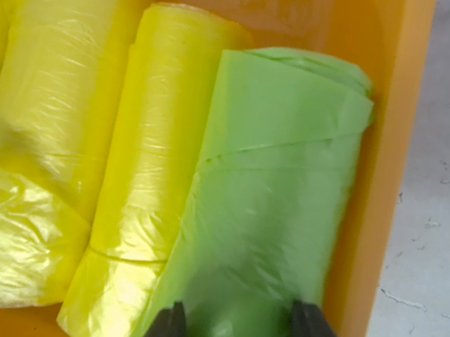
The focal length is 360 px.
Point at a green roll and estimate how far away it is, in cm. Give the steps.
Position in the image: (292, 105)
Edges: (179, 232), (327, 271)
Size in the image = √((327 − 179)² + (271 − 232)²) = 153 px
Actual size ≈ 4.6 cm
Distance from the camera = focal length × actual size / size in the image = 360 × 4.6 / 153 = 10.8 cm
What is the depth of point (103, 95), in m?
0.136
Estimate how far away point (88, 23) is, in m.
0.134
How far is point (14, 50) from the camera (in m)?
0.134
